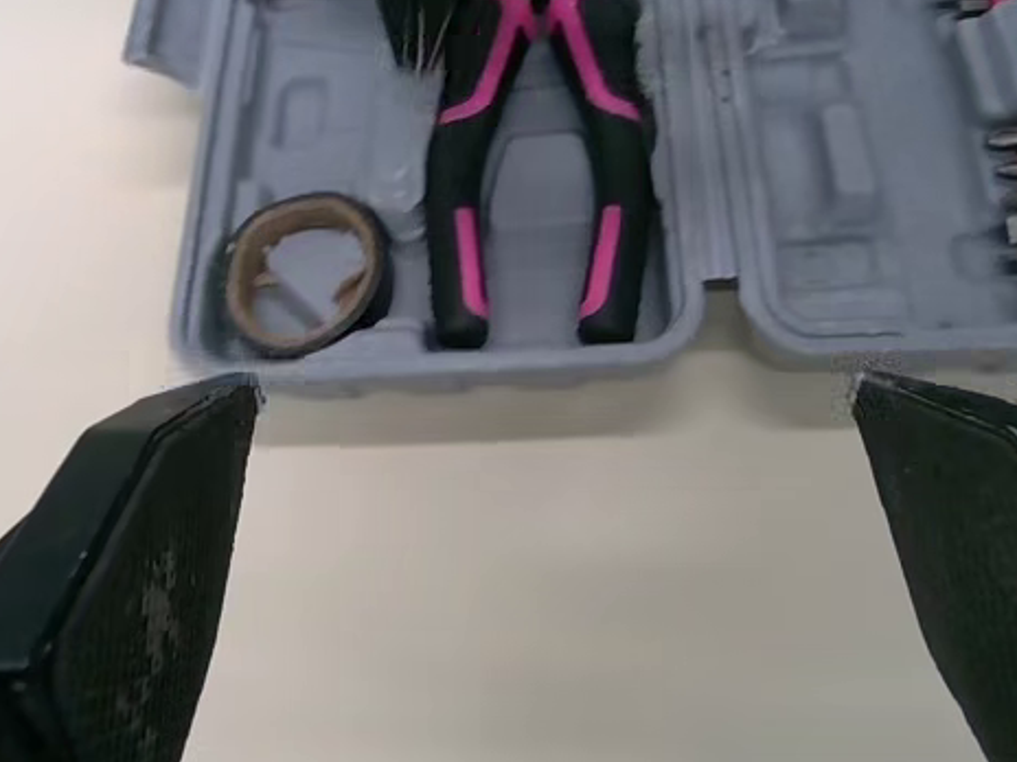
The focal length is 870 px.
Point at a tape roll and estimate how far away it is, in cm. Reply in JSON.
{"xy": [364, 294], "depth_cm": 20.0}
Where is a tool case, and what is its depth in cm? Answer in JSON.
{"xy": [827, 106], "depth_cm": 20.9}
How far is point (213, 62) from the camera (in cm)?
23.0
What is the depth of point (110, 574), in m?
0.06
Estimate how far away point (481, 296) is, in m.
0.19
